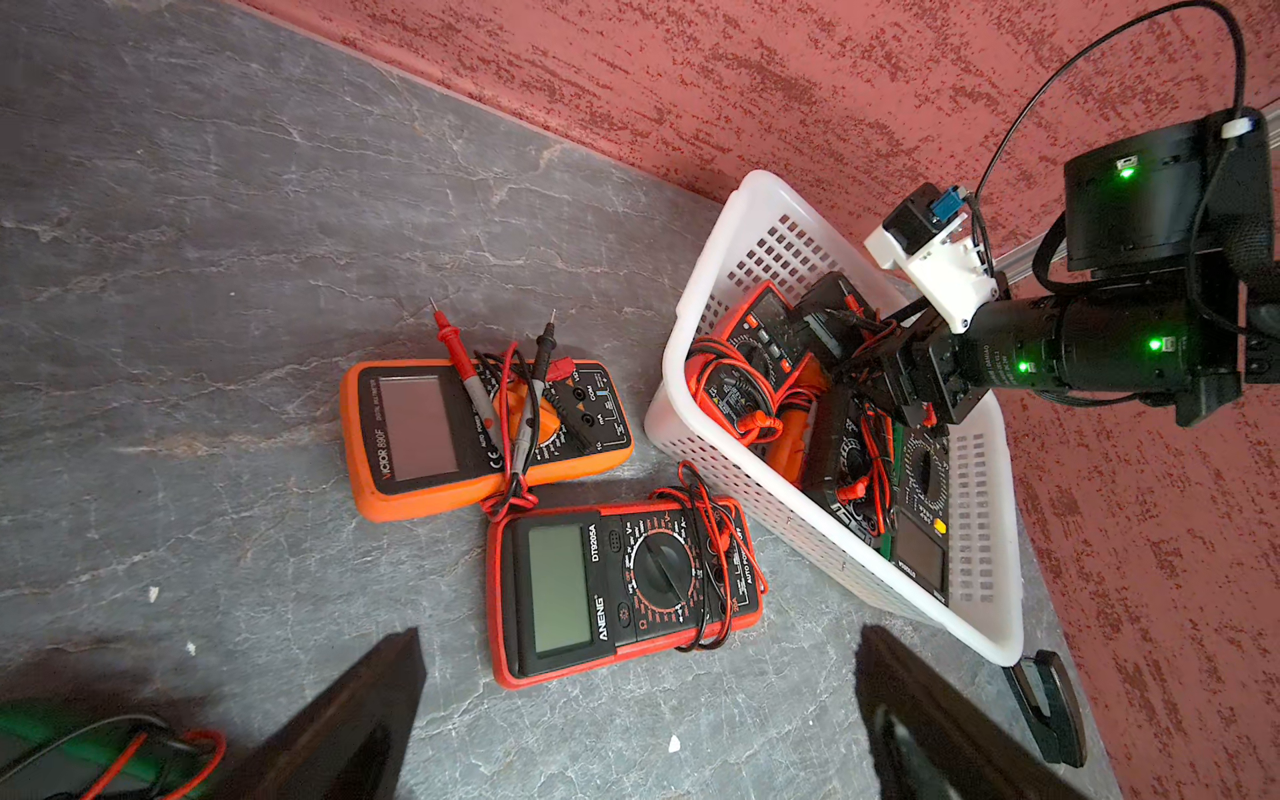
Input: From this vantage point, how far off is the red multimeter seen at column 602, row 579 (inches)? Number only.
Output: 10.7
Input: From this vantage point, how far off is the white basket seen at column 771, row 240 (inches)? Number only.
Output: 16.7
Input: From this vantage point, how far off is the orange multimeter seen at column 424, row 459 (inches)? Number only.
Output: 9.2
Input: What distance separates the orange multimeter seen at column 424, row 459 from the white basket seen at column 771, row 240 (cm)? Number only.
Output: 34.8
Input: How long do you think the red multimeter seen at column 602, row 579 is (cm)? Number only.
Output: 14.2
